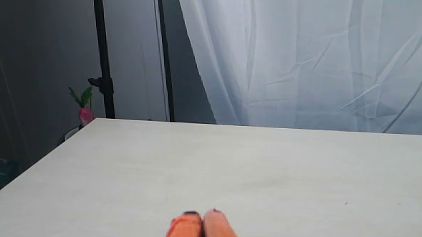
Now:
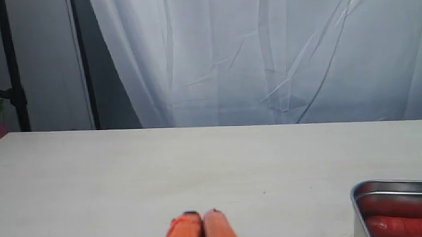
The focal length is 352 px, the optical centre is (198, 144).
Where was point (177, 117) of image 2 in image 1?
[252, 116]
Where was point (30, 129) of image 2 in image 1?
[114, 116]
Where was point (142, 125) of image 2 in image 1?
[216, 121]
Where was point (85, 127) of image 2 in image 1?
[161, 118]
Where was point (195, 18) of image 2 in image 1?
[283, 16]
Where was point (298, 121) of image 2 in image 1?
[385, 130]
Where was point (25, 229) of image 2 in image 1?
[108, 209]
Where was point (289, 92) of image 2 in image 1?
[377, 98]
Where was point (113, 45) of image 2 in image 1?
[196, 41]
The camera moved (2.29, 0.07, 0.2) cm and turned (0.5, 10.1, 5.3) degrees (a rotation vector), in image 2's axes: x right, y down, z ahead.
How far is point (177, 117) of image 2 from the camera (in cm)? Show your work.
Match in image 1: (252, 116)
Lens distortion: small
Corrected for the turn = (252, 116) rotated by (-0.5, -10.1, -5.3) degrees = (187, 117)
Parallax in x = 187 − 177 = 10 px
Pixels from centre = 187 − 198 = -11 px
Depth = (focal length × move right − pixels from centre × move ahead) ÷ parallax = (352 × 2.29 − (-11) × 0.2) ÷ 10 = (806.08 − (-2.2)) ÷ 10 = 808.28 ÷ 10 = 80.8 cm
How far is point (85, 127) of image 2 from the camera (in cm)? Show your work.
Match in image 1: (161, 118)
Lens distortion: small
Corrected for the turn = (161, 118) rotated by (-0.5, -10.1, -5.3) degrees = (94, 127)
Parallax in x = 94 − 85 = 9 px, too small to triangulate
Depth ≈ 106.8 cm
